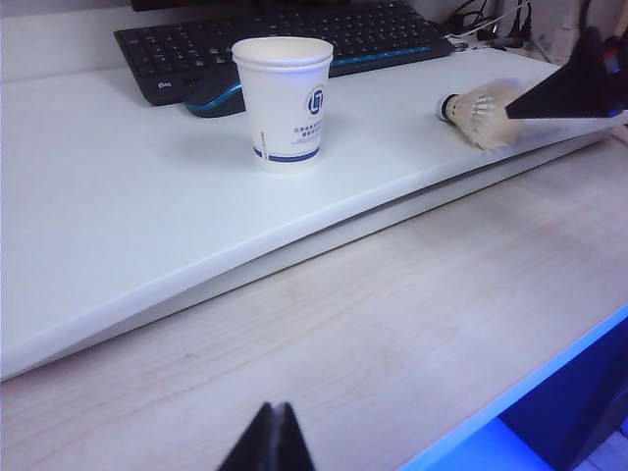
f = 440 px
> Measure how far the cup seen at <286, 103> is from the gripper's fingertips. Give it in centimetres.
25.9 centimetres.
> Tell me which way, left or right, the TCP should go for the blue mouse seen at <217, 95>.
Left.
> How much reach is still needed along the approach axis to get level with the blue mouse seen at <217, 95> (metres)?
0.384 metres.
